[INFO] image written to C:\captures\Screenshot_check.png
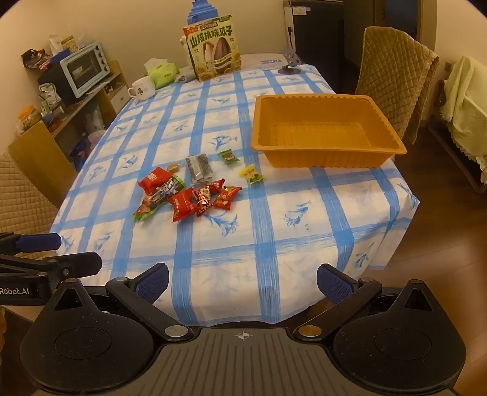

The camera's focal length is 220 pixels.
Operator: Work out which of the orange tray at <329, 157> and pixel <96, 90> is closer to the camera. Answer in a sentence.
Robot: That would be the orange tray at <329, 157>.
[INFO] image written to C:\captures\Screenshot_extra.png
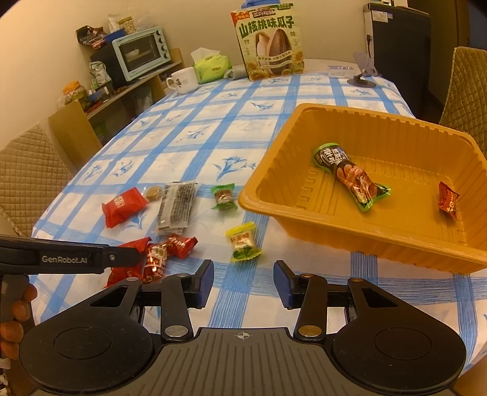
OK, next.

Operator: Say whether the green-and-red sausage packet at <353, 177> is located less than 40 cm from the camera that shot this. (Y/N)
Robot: Y
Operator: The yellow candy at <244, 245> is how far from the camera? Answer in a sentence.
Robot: The camera is 21.8 cm from the yellow candy at <244, 245>.
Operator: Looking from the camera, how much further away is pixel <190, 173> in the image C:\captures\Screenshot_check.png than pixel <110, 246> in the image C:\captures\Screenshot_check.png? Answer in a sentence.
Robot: Pixel <190, 173> in the image C:\captures\Screenshot_check.png is 8.2 cm farther back.
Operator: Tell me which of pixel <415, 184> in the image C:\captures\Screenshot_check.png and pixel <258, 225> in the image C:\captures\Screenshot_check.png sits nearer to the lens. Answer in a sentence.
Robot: Pixel <258, 225> in the image C:\captures\Screenshot_check.png is the nearer one.
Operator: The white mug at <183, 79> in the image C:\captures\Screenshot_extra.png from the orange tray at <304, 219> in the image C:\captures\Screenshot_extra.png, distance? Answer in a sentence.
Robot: I get 72.7 cm.
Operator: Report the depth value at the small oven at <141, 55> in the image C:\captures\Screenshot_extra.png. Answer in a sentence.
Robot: Its depth is about 111.1 cm.
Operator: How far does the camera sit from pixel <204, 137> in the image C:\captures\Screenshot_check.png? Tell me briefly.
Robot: Estimated at 52.2 cm.
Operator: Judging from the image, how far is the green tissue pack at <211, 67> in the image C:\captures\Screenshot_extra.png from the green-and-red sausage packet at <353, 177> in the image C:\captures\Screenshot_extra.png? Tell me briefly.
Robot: Somewhere around 74.3 cm.
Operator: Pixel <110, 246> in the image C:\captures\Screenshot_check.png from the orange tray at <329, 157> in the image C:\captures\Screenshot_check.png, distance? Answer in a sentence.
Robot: That's roughly 42.2 cm.
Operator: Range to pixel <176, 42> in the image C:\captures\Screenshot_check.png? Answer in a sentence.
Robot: It's 119.9 cm away.
